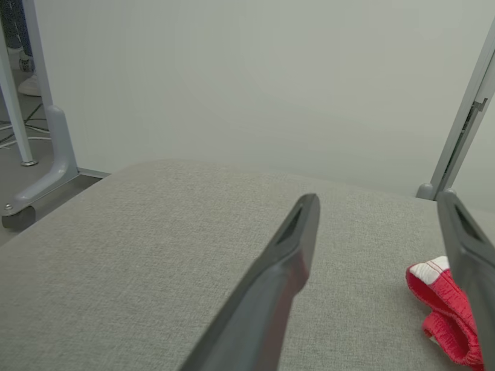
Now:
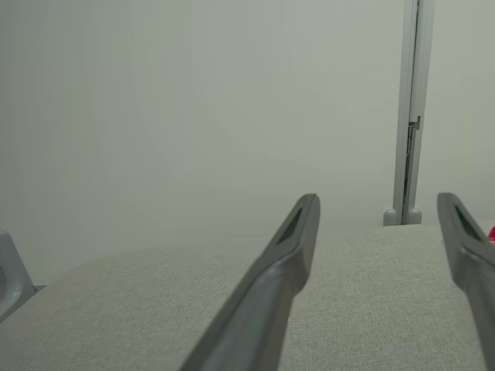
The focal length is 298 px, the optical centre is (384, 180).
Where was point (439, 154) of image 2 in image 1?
[493, 142]
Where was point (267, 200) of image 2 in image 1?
[314, 142]
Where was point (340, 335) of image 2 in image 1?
[400, 296]
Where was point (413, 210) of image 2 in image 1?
[448, 189]
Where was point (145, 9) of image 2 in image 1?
out of view
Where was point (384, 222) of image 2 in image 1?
[417, 194]
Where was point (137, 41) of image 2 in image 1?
out of view
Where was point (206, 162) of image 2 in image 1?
[265, 90]
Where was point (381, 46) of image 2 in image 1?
[471, 14]
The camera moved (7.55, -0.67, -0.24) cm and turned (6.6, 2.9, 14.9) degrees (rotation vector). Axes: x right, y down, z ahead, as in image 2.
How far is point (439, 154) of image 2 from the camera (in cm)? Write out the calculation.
Match in image 1: (493, 142)
Lens distortion: small
Corrected for the turn = (493, 142) rotated by (-6.6, -2.9, -14.9) degrees = (466, 152)
Shift in x = 466 - 439 = 27 px
Pixels from centre = 466 - 384 = 82 px
Depth = (focal length · move right - pixels from centre · move ahead) / shift = (298 · 7.55 - 82 · (-0.24)) / 27 = (2249.9 - (-19.68)) / 27 = 2269.58 / 27 = 84.1 cm
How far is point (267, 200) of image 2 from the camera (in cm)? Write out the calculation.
Match in image 1: (314, 142)
Lens distortion: small
Corrected for the turn = (314, 142) rotated by (-6.6, -2.9, -14.9) degrees = (295, 197)
Shift in x = 295 - 267 = 28 px
Pixels from centre = 295 - 384 = -89 px
Depth = (focal length · move right - pixels from centre · move ahead) / shift = (298 · 7.55 - (-89) · (-0.24)) / 28 = (2249.9 - 21.36) / 28 = 2228.54 / 28 = 79.6 cm
